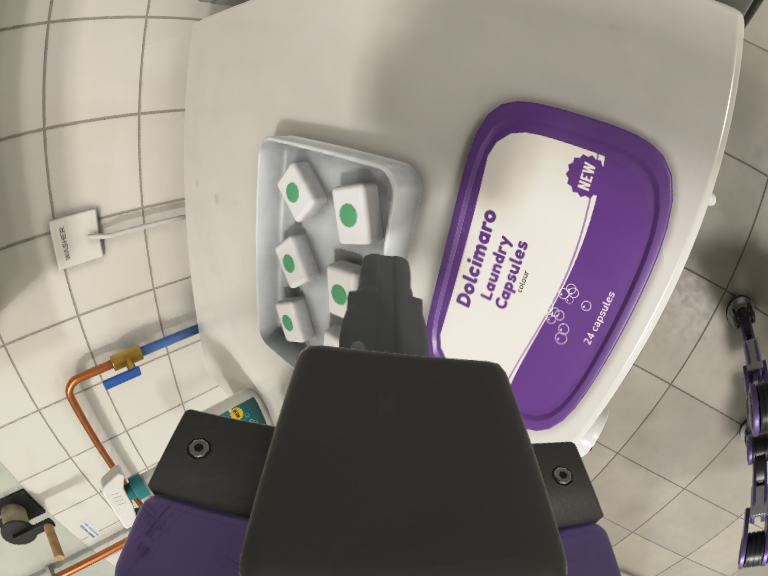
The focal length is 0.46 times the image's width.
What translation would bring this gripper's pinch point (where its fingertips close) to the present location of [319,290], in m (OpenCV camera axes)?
(-0.055, 0.010, 0.132)

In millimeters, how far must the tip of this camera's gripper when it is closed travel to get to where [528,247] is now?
75

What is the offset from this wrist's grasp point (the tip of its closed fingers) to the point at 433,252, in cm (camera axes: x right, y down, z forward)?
(3.1, -1.4, 5.1)

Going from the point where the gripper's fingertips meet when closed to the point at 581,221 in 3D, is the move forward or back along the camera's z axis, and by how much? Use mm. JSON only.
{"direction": "back", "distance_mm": 18}

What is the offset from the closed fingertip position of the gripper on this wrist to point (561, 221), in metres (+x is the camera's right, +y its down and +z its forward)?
(0.086, -0.024, -0.012)

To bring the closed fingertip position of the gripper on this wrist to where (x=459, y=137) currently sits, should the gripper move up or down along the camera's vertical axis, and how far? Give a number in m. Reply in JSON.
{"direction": "up", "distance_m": 0.076}

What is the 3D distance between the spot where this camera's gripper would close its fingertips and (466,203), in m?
0.062

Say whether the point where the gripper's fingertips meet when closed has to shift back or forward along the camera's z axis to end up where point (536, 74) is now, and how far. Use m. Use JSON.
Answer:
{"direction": "back", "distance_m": 0.023}

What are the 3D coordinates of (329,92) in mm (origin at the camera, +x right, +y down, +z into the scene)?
(-40, -143, 232)

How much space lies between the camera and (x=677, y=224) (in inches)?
4.91

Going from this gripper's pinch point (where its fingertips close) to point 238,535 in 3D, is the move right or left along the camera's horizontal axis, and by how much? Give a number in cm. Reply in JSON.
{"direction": "left", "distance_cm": 2.1}

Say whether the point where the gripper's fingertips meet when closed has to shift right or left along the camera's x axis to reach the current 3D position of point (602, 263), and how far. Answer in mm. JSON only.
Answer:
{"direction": "right", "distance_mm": 105}

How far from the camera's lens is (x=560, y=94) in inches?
5.59

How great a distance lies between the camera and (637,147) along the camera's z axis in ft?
0.397

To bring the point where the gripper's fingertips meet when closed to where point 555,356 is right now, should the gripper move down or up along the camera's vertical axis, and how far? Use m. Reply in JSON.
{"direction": "down", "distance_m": 0.046}

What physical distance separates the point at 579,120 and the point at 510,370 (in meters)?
0.143

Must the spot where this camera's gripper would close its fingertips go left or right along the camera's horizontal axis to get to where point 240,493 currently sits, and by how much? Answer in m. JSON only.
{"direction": "left", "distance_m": 0.023}

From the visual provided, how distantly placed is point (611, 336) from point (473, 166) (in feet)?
0.373

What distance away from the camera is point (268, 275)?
1.053ft

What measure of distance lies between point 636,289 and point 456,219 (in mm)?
103
